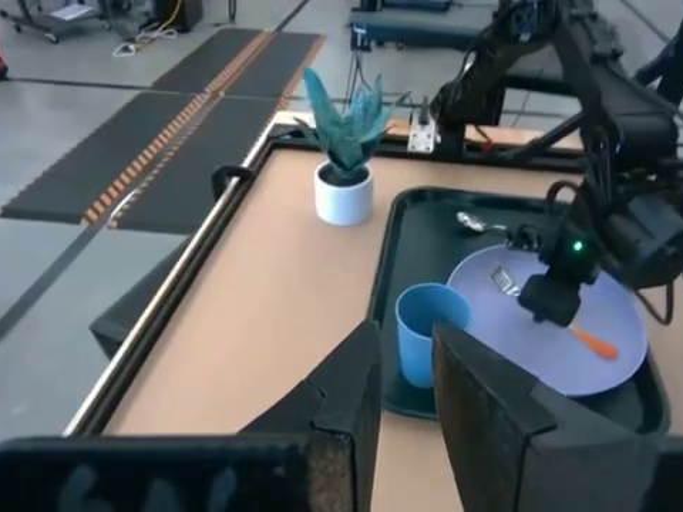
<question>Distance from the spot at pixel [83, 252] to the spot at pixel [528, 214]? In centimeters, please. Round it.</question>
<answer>Around 190 cm.</answer>
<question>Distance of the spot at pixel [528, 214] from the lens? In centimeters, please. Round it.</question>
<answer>Around 78 cm.</answer>
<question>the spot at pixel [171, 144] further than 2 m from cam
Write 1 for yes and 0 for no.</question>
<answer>1</answer>
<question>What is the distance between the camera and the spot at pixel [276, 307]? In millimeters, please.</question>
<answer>Around 634 mm.</answer>
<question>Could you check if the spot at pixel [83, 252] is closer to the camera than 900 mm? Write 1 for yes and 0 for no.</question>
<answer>0</answer>
